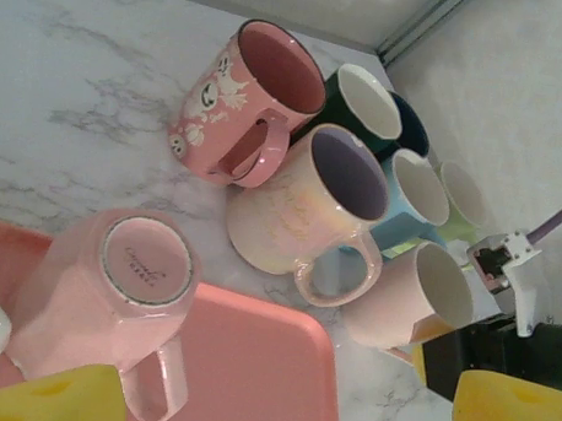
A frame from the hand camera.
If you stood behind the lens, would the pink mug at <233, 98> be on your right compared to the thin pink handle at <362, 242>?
no
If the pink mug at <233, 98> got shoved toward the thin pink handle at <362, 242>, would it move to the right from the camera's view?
yes
